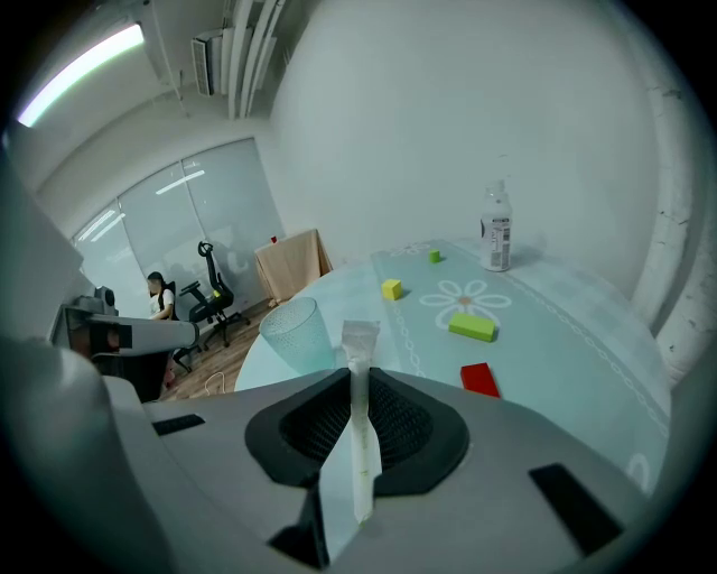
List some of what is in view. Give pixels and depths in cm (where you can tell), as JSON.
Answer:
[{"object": "cup", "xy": [297, 333], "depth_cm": 17.2}, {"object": "thin white straw", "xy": [360, 335]}]

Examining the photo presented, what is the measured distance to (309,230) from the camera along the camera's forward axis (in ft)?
6.50

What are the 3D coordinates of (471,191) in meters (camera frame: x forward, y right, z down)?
(0.557, 0.449, -0.385)

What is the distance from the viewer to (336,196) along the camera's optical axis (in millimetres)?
1321

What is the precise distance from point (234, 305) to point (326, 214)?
1.87 meters

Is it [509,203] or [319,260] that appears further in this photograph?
[319,260]

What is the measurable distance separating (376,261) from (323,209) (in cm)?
130.9

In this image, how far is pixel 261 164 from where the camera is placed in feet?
6.17

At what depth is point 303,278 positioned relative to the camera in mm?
2085

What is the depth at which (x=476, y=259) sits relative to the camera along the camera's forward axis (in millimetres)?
382

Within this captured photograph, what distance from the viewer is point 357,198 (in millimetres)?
1135

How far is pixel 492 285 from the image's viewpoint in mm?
281

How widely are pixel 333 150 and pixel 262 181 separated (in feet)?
5.02

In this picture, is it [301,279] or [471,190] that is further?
[301,279]

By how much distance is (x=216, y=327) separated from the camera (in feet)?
5.66

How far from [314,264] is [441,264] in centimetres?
184.3

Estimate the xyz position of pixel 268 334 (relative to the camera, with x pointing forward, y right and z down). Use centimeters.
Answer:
(18.2, -10.7, 5.7)

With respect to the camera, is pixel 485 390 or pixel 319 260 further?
pixel 319 260
